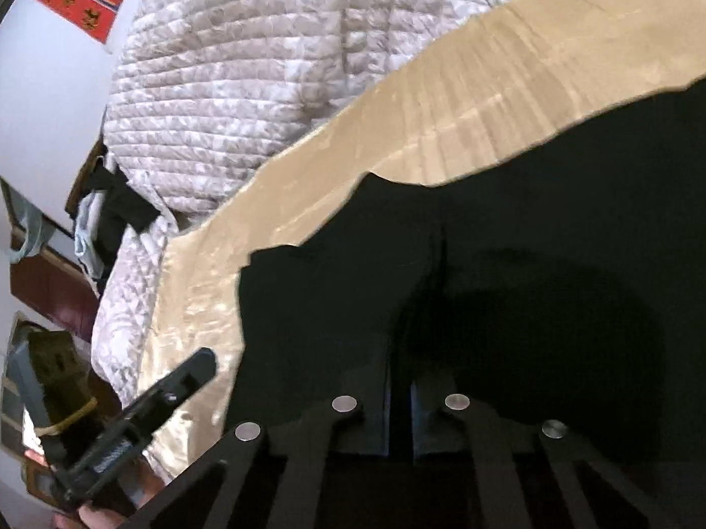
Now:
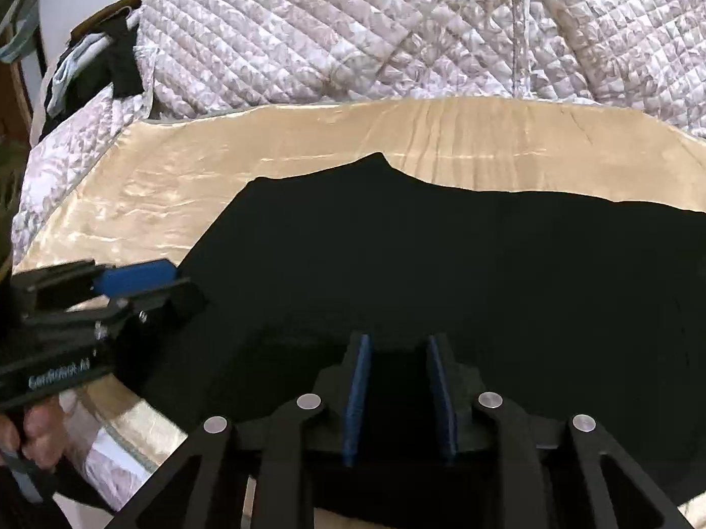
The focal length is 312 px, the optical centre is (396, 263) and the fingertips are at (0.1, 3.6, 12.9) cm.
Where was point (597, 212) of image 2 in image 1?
[659, 120]
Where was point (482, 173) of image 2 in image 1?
[498, 127]
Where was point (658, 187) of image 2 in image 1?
out of view
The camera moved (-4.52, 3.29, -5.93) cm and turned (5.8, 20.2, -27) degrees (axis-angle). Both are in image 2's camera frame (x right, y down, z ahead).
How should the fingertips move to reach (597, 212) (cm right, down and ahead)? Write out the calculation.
Same point in image 1: (659, 120)
Lens distortion: too large to triangulate
Depth by eye: about 16.4 cm
Right of the camera: about 12.5 cm
Down from the camera: about -3.2 cm
From the fingertips = (right, down, depth) - fingertips = (12.5, -3.2, 16.4) - (0.1, 3.6, 12.9) = (12.4, -6.8, 3.5) cm
Between the fingers? no
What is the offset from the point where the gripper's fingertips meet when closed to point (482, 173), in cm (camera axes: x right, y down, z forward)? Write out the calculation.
Same point in image 1: (498, 127)
Lens distortion: too large to triangulate
Depth by eye: about 23.8 cm
Right of the camera: about 6.9 cm
Down from the camera: about -7.3 cm
From the fingertips = (right, down, depth) - fingertips = (6.9, -7.3, 23.8) - (0.1, 3.6, 12.9) = (6.8, -10.9, 10.9) cm
Between the fingers? no
